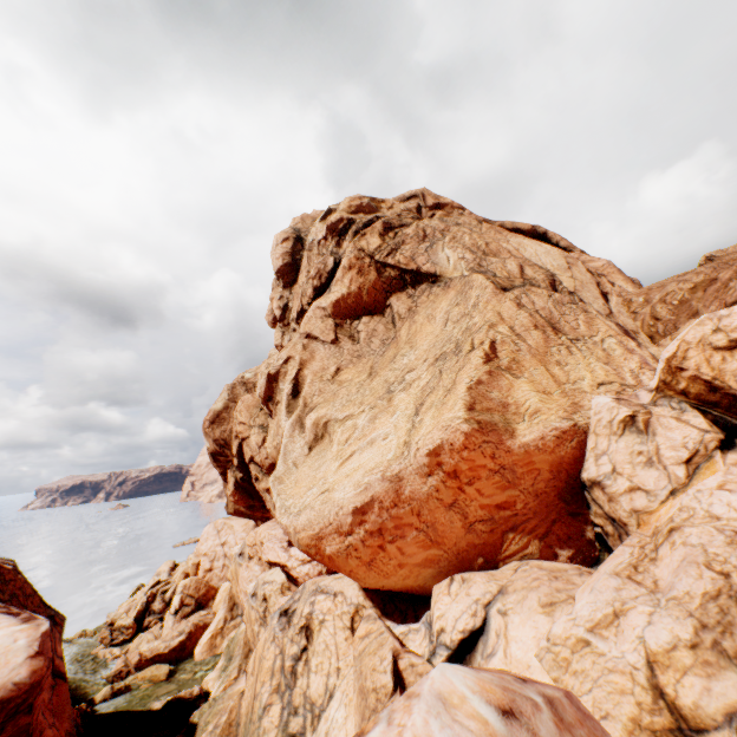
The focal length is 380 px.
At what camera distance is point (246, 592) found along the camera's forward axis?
102 feet

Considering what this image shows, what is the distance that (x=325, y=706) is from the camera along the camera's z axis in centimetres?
1215

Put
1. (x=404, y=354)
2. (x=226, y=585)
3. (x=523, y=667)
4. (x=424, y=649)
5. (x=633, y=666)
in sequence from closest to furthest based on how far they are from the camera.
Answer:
1. (x=633, y=666)
2. (x=523, y=667)
3. (x=424, y=649)
4. (x=404, y=354)
5. (x=226, y=585)

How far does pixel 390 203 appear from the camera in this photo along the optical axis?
87.2 ft

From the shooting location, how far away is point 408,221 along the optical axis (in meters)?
24.8

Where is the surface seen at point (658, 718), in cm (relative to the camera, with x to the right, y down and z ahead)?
(465, 561, 604)

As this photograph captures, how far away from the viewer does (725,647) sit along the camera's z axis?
6.10 meters

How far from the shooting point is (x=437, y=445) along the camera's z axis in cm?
1239

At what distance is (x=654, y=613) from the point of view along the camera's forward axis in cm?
714

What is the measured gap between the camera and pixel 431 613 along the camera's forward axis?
12213 mm

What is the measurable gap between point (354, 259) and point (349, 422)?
10.1 metres

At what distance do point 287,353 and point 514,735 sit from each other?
17.6 meters

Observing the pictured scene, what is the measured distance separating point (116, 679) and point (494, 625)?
38.7m

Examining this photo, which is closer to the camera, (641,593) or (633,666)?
(633,666)

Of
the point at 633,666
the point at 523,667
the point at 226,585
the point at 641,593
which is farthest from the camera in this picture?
the point at 226,585

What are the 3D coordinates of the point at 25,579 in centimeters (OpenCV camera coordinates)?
(-1882, 1153, 2075)

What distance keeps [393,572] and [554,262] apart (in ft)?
62.3

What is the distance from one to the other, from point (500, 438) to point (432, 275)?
11.4 meters

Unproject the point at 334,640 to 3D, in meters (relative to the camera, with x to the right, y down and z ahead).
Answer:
(-1.19, 9.59, 13.31)

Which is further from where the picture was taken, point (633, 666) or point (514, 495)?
point (514, 495)

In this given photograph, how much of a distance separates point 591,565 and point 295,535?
10.2 m

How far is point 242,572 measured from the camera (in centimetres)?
3215

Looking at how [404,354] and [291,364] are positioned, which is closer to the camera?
[404,354]
